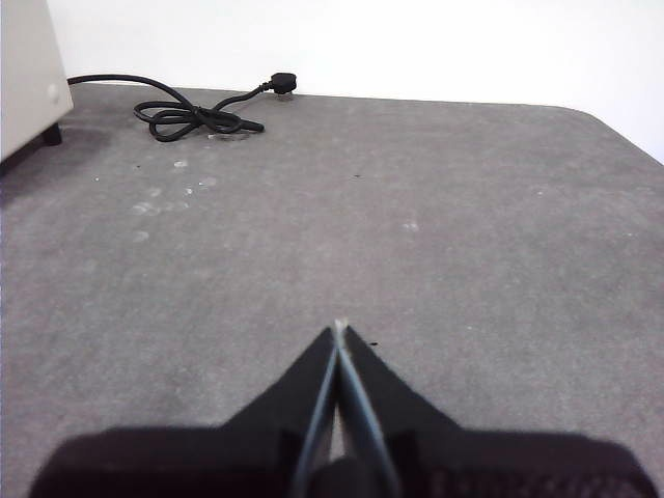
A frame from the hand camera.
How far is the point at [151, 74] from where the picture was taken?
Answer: 706 mm.
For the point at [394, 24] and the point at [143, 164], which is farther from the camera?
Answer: The point at [394, 24].
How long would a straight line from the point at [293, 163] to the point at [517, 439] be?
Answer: 472 mm.
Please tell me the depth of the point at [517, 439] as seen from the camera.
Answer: 57 mm.
